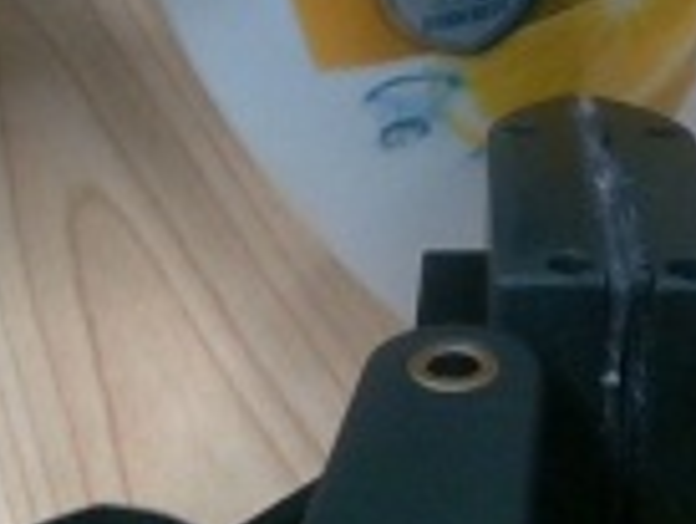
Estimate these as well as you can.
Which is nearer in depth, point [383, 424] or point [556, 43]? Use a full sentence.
Comparing how far point [383, 424] and point [556, 43] are from the camera, the nearer is point [383, 424].
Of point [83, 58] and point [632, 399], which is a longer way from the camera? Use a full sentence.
Given point [83, 58] and point [632, 399], the farther one from the lens is point [83, 58].
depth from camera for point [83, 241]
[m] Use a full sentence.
In this image, the depth of point [83, 241] is roughly 0.158 metres.
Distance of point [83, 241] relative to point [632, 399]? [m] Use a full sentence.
Point [83, 241] lies at a distance from point [632, 399] of about 0.099 metres.
